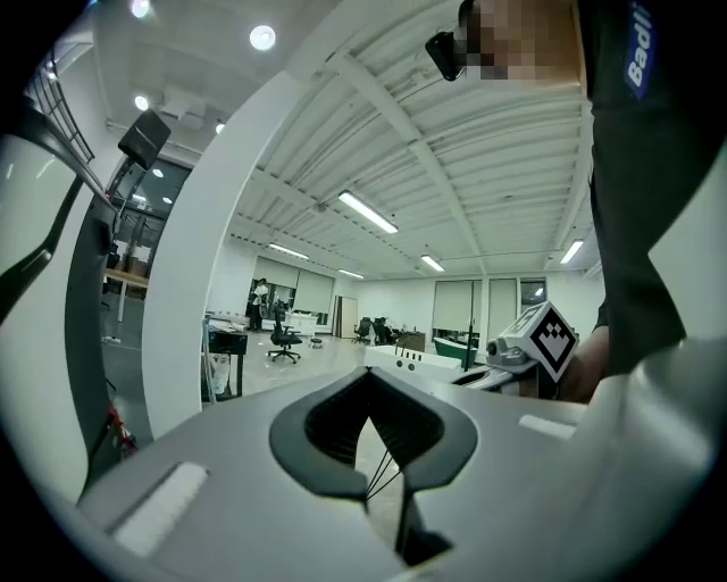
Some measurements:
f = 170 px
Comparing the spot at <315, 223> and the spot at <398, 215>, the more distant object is the spot at <315, 223>.
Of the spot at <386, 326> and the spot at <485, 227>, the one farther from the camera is the spot at <386, 326>.
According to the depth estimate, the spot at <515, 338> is seventeen centimetres from the camera.
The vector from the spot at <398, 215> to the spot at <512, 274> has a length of four hundred nine centimetres.
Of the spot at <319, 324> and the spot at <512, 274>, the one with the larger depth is the spot at <319, 324>.
